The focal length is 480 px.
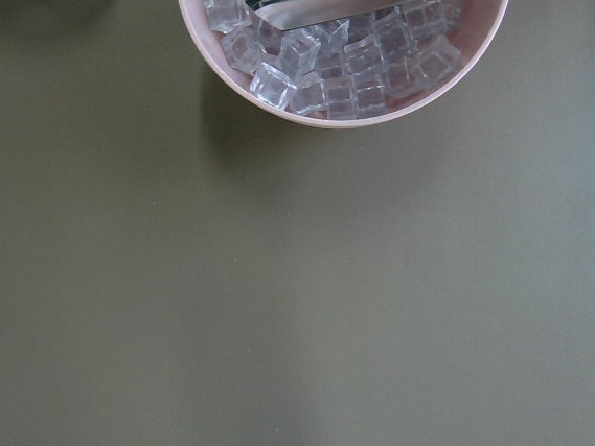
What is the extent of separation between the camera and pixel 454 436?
1.190ft

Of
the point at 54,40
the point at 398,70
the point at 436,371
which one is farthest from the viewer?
the point at 54,40

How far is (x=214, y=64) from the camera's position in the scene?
284mm

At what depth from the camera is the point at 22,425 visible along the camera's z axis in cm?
38.0

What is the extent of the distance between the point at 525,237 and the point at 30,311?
38.8cm

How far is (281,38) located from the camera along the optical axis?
0.319m

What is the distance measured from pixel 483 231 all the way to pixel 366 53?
16.0 cm

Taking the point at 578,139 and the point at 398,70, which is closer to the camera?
the point at 398,70

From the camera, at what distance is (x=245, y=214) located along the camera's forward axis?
1.237 ft

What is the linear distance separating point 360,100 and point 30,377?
328mm

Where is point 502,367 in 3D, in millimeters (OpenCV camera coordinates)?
(155, 109, 363)

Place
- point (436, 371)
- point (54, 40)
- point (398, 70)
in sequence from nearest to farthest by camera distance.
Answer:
point (398, 70) → point (436, 371) → point (54, 40)

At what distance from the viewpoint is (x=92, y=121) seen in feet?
1.266

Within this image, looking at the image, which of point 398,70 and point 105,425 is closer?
point 398,70

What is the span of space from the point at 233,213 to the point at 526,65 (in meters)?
0.254

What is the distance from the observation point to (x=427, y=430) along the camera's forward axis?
36.4 centimetres

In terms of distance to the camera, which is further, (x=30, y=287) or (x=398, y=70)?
(x=30, y=287)

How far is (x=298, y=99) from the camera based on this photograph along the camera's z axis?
319 millimetres

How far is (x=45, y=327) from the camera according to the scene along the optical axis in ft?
1.252

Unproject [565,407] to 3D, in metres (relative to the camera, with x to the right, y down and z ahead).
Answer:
(0.201, 0.139, 0.359)

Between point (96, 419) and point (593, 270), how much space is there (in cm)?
39.7

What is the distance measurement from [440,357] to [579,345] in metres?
0.105

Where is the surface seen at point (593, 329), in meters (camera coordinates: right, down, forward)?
(0.223, 0.080, 0.360)
